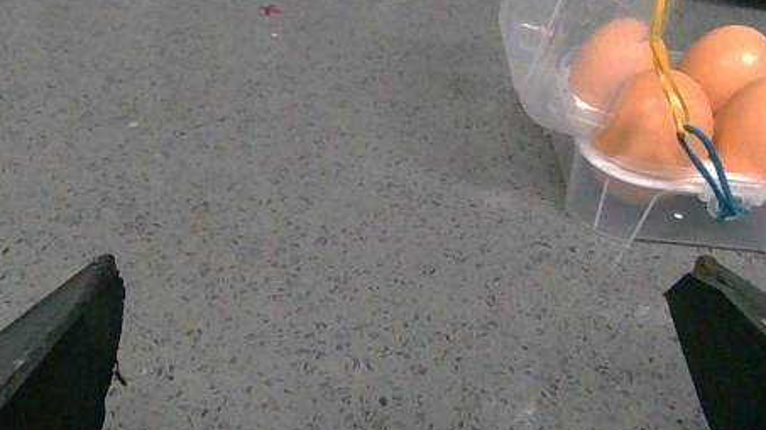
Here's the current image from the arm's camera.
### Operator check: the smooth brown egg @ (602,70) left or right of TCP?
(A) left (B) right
(B)

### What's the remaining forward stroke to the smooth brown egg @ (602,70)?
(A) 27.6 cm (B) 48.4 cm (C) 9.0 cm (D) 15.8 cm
(D)

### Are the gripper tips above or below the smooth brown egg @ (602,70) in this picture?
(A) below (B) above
(A)

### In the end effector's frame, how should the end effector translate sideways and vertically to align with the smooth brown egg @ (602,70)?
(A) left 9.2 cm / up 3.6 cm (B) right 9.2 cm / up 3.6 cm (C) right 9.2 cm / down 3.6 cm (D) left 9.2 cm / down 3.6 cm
(C)

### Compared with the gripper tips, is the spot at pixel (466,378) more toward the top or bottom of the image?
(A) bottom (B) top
(A)

